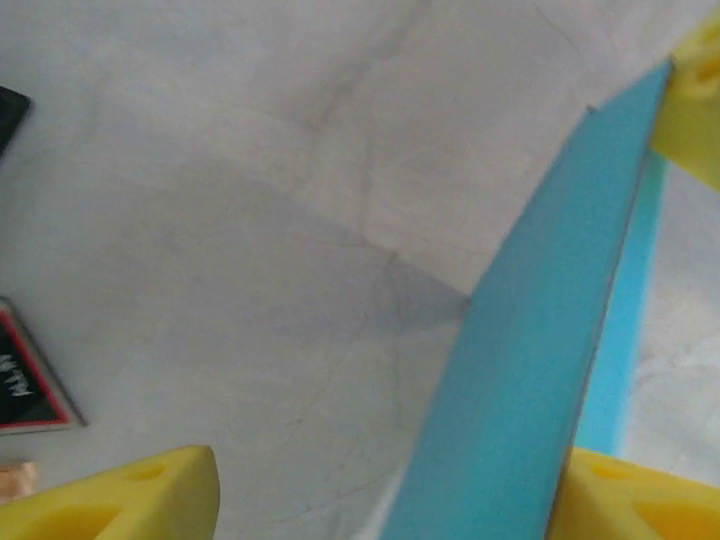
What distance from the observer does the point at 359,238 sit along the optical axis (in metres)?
0.273

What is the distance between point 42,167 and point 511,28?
0.275m

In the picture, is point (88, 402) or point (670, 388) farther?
point (670, 388)

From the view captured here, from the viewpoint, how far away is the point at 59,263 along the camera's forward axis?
0.803 feet

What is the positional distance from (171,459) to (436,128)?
250 millimetres

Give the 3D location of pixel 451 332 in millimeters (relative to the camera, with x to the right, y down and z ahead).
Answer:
(47, 32, 270)

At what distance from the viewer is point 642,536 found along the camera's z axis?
6.1cm

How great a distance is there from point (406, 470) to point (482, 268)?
0.111 m

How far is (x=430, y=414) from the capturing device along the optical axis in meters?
0.252

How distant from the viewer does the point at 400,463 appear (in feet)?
0.823

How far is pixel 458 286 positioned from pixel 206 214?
0.134m

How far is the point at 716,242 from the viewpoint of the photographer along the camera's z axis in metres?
0.313

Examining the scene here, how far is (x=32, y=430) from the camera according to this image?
22.2cm

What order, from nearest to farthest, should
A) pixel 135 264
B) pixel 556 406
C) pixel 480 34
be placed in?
1. pixel 556 406
2. pixel 135 264
3. pixel 480 34

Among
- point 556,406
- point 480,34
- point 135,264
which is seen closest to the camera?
point 556,406

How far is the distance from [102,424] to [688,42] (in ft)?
0.864

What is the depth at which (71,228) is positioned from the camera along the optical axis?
0.249 m

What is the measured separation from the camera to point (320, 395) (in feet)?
0.826

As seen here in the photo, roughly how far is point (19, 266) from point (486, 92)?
261 mm

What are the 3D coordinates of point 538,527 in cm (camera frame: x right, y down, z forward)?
(2.6, 3.7, 7.5)

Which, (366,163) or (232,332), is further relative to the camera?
(366,163)

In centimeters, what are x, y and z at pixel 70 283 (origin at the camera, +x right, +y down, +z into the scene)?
(-13.4, 0.6, 24.4)

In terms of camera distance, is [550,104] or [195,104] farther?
[550,104]
